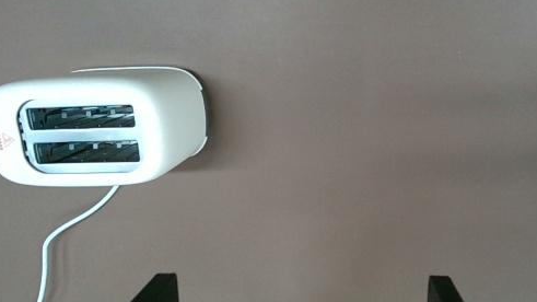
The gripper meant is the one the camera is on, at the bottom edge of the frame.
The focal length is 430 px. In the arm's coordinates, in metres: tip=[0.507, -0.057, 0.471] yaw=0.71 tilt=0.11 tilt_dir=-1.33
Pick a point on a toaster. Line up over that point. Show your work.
Toaster: pixel (91, 130)
Going straight down, the gripper lands at: (338, 122)
Offset right in the image: about -0.292 m
Offset up in the image: about 0.013 m
Image right, in the arm's axes = (cos(yaw), sin(yaw)) = (cos(0.71), sin(0.71)) = (0.758, 0.652)
Image up, in the arm's axes = (-sin(yaw), cos(yaw)) = (-0.652, 0.758)
Move = offset right * image right + offset up * image up = -0.292 * (0.758, 0.652) + 0.013 * (-0.652, 0.758) = (-0.230, -0.181) m
New position = tip + move = (0.507, -0.057) + (-0.230, -0.181) = (0.277, -0.238) m
Length of the move = sqrt((-0.230)^2 + (-0.181)^2) = 0.293 m
Lined up already (within 0.02 m)? 0.293 >= 0.02, so no
